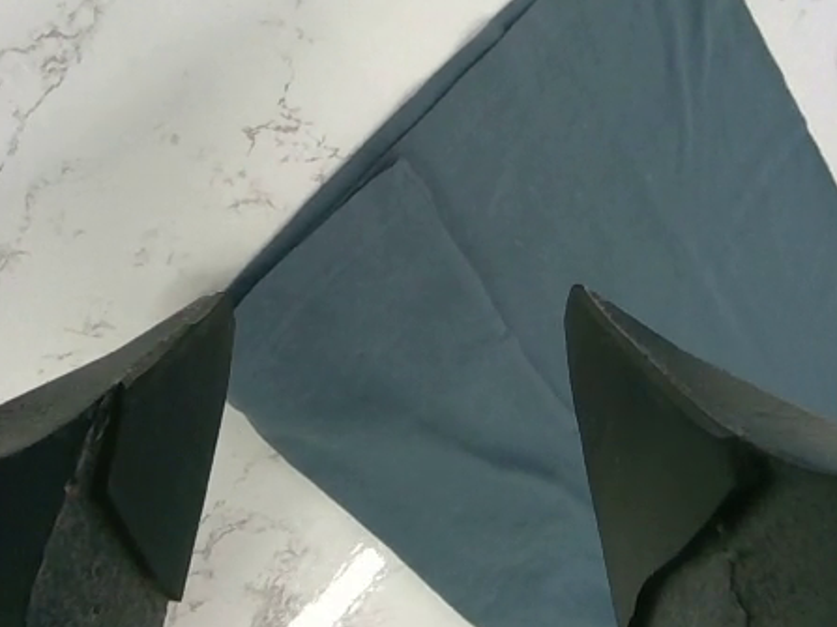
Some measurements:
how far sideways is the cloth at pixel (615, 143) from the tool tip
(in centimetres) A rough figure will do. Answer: About 12 centimetres to the right, I think.
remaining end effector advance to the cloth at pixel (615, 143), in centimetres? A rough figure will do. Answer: I'd say 20 centimetres.
